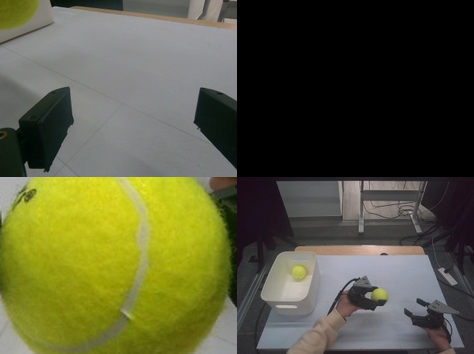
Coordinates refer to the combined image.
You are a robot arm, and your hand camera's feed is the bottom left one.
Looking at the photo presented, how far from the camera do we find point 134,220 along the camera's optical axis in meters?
0.076

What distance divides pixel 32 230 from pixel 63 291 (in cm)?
1.7

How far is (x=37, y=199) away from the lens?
0.083 meters

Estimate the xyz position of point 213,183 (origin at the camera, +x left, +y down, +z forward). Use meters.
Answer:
(-0.079, -0.069, 0.280)

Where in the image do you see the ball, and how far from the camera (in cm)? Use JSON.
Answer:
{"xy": [114, 264], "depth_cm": 7.5}

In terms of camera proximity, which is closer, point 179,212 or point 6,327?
point 179,212

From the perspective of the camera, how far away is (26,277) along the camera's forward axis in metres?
0.083

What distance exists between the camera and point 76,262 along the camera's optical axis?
0.076 metres

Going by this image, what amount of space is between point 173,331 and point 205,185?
1.073ft

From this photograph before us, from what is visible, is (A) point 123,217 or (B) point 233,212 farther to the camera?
(B) point 233,212

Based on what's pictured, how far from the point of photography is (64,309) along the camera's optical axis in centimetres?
7.9

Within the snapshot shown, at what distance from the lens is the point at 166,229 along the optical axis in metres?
0.078

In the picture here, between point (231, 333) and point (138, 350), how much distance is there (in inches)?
8.08

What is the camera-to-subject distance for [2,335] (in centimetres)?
21.4

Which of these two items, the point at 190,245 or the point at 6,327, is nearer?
the point at 190,245

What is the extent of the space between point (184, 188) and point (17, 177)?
26.0 cm

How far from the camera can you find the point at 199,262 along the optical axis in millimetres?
81

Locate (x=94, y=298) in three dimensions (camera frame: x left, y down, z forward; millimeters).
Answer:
(6, 8, 77)
